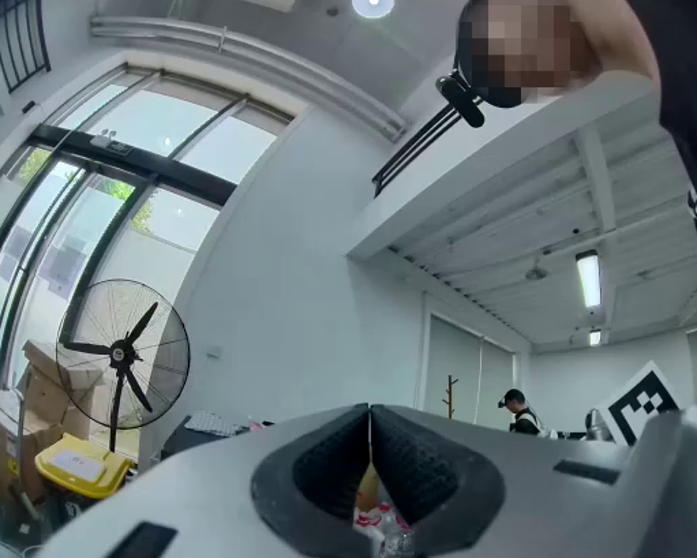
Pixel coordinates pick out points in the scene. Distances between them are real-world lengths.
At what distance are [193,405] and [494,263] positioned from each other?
333.2 cm

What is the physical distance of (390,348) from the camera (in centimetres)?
219.8

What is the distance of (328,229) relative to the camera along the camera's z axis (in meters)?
2.284

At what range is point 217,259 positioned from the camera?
1645 mm

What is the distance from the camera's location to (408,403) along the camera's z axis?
81.76 inches

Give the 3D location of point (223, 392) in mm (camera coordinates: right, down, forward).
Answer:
(-989, 848, 1338)

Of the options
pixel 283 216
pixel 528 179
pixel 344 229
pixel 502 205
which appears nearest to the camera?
pixel 528 179

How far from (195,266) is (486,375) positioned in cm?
465.8

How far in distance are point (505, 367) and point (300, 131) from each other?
5.948 m

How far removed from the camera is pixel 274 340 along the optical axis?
5.462 feet

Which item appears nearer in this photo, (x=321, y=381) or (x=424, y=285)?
(x=321, y=381)

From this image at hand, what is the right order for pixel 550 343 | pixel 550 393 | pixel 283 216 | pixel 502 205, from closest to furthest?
pixel 502 205, pixel 283 216, pixel 550 393, pixel 550 343

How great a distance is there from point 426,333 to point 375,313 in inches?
32.44

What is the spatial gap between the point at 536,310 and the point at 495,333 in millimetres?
916

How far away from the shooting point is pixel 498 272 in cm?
227.9

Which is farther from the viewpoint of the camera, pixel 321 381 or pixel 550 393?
pixel 550 393

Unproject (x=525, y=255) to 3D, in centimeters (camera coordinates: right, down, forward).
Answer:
(202.2, -31.2, 188.3)

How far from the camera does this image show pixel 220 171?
2251mm

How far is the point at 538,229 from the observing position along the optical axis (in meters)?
1.541

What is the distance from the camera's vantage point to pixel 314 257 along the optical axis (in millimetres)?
2097

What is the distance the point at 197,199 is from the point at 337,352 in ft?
7.477

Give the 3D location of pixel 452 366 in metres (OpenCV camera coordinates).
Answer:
(1.589, 1.339, 2.751)

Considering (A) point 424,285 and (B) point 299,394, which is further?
(A) point 424,285
